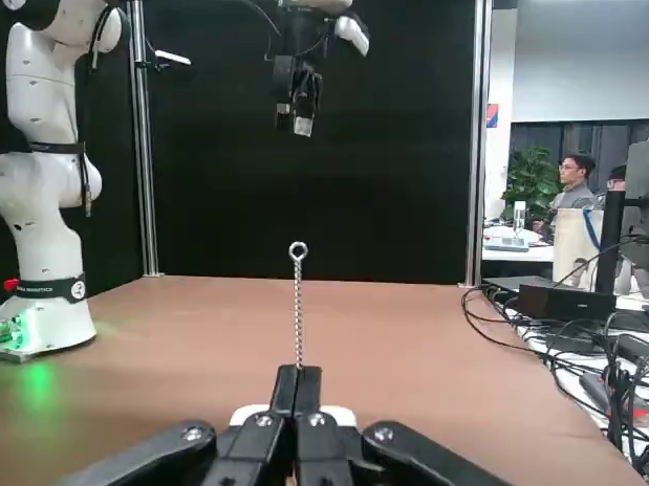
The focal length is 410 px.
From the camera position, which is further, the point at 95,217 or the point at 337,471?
the point at 95,217

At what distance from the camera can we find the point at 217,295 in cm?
123.7

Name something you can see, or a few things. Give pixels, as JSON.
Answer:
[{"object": "brush", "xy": [299, 315]}]

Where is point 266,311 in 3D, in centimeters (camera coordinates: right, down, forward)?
(-15.4, 18.4, 108.7)

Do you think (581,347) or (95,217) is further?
(95,217)

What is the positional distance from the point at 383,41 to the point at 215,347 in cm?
105.8

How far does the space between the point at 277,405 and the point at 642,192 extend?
4.046 ft

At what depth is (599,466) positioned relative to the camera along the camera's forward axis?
498 millimetres

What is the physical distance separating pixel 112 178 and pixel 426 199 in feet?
3.381

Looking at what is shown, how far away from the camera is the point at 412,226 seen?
1.369 m

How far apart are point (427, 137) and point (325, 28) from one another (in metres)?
0.811

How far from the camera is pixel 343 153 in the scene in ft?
4.496

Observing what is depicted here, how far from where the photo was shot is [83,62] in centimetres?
85.8

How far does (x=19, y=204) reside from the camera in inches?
29.16

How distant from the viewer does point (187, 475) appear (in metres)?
0.095

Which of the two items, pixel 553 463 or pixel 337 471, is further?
pixel 553 463

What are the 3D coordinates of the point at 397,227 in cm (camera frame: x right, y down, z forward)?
(24.9, -5.2, 137.7)

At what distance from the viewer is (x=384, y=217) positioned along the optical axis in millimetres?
1380
